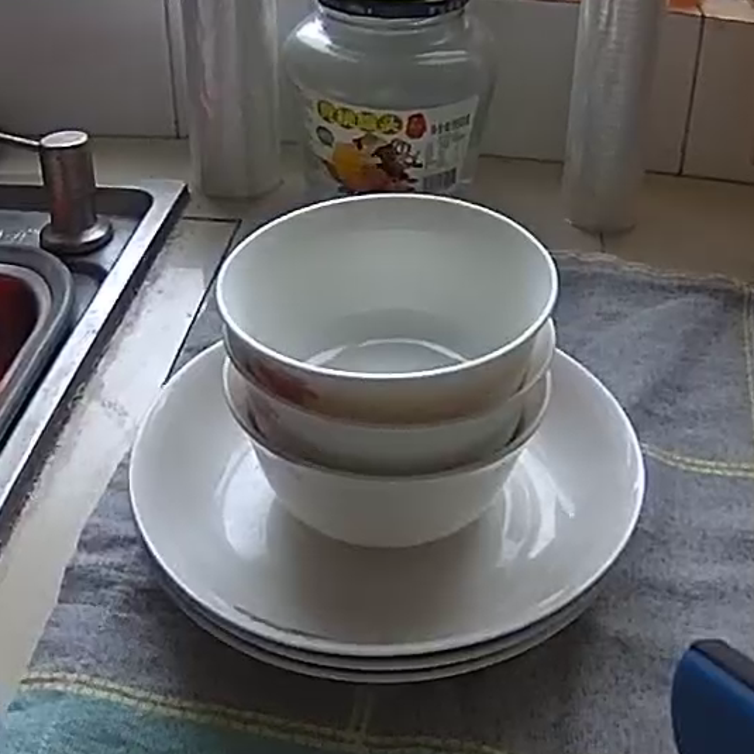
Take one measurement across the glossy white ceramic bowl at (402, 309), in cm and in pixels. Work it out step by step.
Physical size ≈ 10.8 cm
Opposite edges: (217, 308), (551, 308)
Size in pixels = 551 - 217 = 334 px
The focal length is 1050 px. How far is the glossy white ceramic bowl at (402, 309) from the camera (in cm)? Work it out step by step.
Distance = focal length * physical size / size in pixels = 1050 * 10.8 / 334 = 34.0 cm
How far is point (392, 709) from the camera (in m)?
0.338
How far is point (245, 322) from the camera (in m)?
0.344
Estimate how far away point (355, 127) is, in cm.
53.3
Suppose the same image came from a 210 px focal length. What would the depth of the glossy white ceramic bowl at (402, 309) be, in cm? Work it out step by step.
Distance = focal length * physical size / size in pixels = 210 * 10.8 / 334 = 6.8 cm
